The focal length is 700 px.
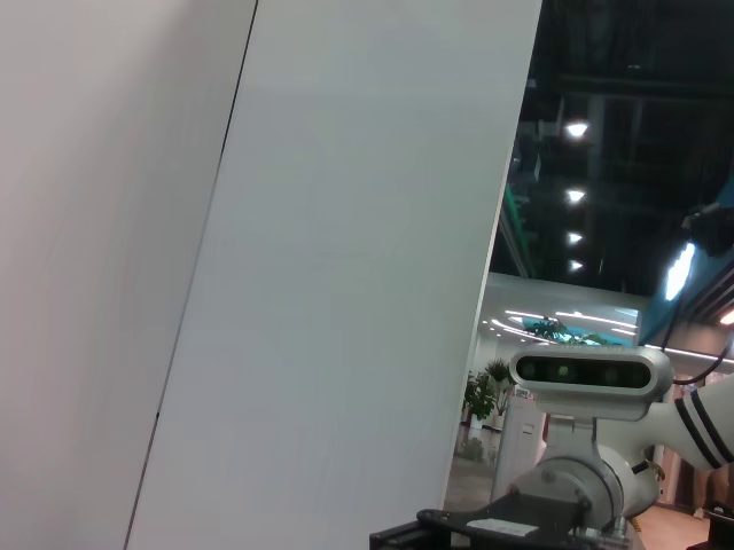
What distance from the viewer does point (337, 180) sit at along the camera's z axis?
877 mm

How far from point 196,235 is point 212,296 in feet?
0.262

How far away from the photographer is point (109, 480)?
2.771 feet

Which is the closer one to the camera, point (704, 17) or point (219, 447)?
point (219, 447)

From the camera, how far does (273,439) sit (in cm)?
85.6

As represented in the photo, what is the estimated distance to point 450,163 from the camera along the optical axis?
33.63 inches

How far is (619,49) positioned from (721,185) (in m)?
1.270

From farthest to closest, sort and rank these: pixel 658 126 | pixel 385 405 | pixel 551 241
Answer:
pixel 551 241 → pixel 658 126 → pixel 385 405

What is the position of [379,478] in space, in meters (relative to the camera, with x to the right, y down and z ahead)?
(0.023, 0.236, 0.824)

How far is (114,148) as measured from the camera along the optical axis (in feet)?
2.691

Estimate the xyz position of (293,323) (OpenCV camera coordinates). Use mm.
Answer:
(-82, 57, 867)

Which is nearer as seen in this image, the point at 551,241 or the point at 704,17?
the point at 704,17

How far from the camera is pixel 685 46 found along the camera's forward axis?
3794mm

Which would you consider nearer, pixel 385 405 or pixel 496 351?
pixel 385 405

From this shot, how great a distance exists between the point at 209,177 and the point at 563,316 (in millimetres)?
4601

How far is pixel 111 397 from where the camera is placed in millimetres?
840

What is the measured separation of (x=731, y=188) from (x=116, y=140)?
4.594 metres

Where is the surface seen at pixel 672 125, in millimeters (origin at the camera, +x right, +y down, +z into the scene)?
(1912, -934, 4308)

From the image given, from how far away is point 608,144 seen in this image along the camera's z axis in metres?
4.646

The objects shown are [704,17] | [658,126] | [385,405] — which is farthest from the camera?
[658,126]

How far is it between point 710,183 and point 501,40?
430.7 cm

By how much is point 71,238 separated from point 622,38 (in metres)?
3.801

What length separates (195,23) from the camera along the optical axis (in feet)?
2.864
